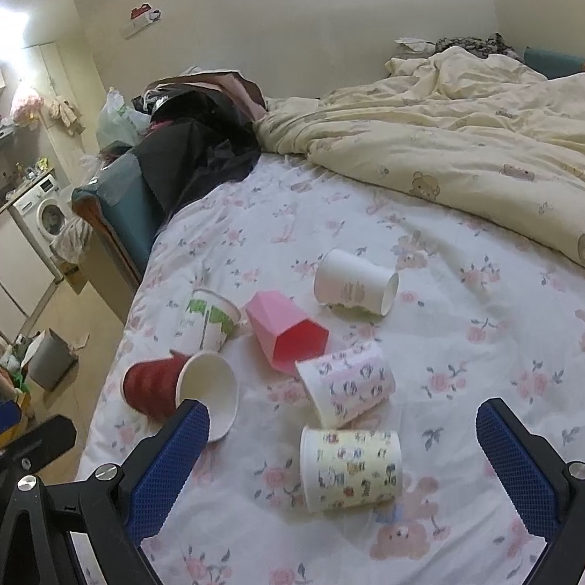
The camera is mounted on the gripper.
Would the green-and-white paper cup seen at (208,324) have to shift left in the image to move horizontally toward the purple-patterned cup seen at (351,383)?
no
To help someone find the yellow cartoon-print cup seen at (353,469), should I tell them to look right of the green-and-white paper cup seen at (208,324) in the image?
yes
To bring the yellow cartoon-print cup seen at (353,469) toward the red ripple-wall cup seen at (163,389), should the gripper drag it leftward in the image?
yes
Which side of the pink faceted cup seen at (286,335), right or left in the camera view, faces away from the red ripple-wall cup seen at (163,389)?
right
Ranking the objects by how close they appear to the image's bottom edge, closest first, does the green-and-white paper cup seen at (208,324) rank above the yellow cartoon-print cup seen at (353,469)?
no
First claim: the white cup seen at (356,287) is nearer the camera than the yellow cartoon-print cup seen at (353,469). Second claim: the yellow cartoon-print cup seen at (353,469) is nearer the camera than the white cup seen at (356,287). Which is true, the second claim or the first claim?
the second claim
